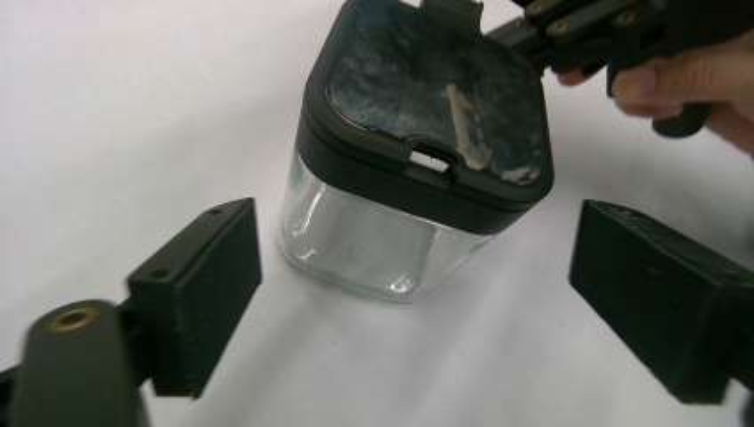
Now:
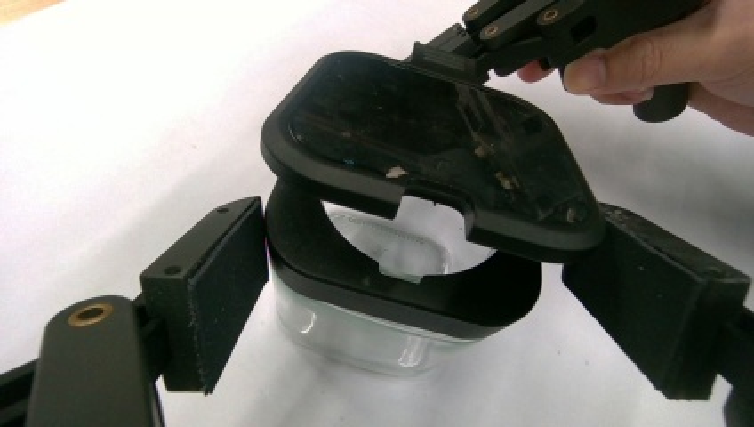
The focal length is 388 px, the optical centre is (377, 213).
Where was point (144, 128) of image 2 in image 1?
[161, 60]
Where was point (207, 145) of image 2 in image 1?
[221, 84]
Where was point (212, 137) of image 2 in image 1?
[227, 78]
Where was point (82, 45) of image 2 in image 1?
out of view
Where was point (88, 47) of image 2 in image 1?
out of view
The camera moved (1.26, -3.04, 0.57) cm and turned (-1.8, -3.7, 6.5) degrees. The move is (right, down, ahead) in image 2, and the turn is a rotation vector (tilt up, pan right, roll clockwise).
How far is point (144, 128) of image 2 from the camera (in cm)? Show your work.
Match in image 1: (161, 60)
Lens distortion: small
With the camera's turn undone = (161, 60) rotated by (1.8, 3.7, -6.5) degrees = (174, 75)
Shift in y = 75 - 128 = -53 px
Pixels from centre = 75 - 213 = -138 px
Depth = (focal length * move down - pixels from centre * move ahead) / shift = (388 * (-3.04) - (-138) * 0.57) / (-53) = (-1179.52 - (-78.66)) / (-53) = -1100.86 / (-53) = 20.8 cm
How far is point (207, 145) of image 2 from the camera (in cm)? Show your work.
Match in image 1: (221, 84)
Lens distortion: small
With the camera's turn undone = (221, 84) rotated by (1.8, 3.7, -6.5) degrees = (234, 91)
Shift in y = 91 - 145 = -54 px
Pixels from centre = 91 - 213 = -122 px
Depth = (focal length * move down - pixels from centre * move ahead) / shift = (388 * (-3.04) - (-122) * 0.57) / (-54) = (-1179.52 - (-69.54)) / (-54) = -1109.98 / (-54) = 20.6 cm
